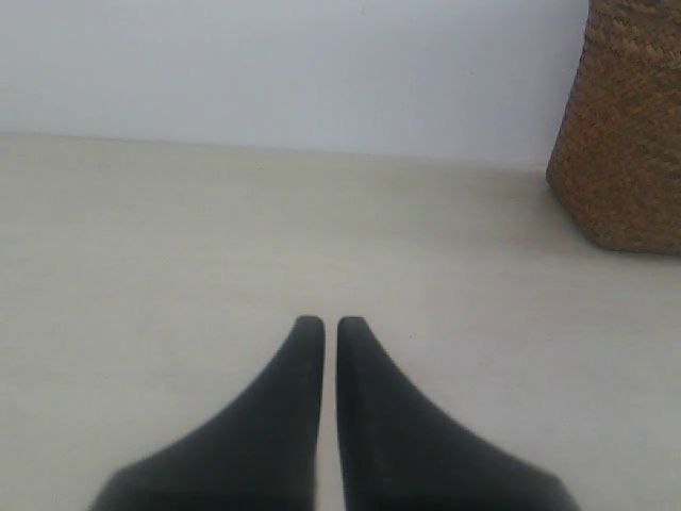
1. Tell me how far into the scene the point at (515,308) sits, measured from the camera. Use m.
I'd say 0.424 meters.
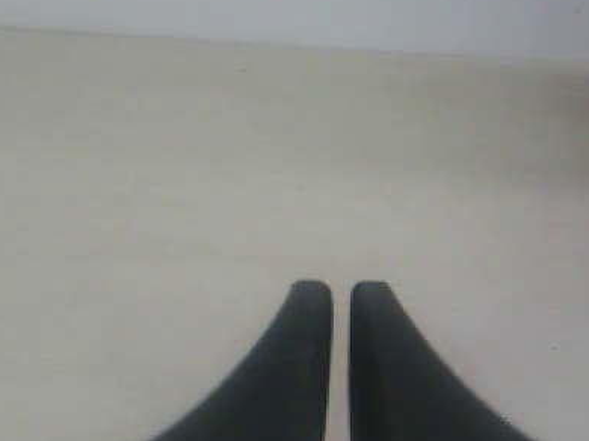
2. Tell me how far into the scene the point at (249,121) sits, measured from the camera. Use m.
I'd say 0.550 meters.
